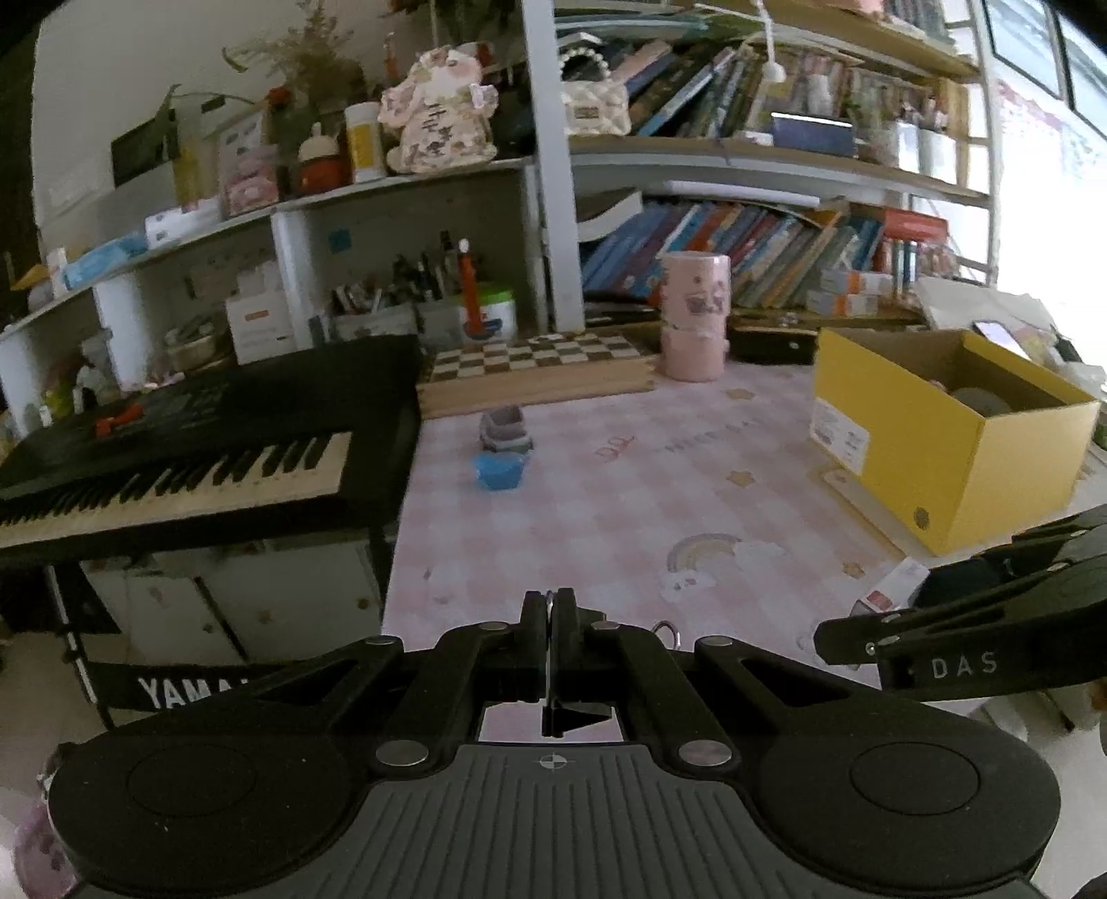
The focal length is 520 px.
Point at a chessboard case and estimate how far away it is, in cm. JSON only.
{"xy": [540, 369], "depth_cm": 59.5}
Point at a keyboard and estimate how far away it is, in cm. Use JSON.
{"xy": [297, 441], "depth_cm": 54.6}
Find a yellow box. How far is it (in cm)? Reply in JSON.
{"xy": [966, 478], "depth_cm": 27.8}
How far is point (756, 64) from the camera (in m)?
0.613
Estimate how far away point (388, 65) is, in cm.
63.3
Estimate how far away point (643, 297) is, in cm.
79.7
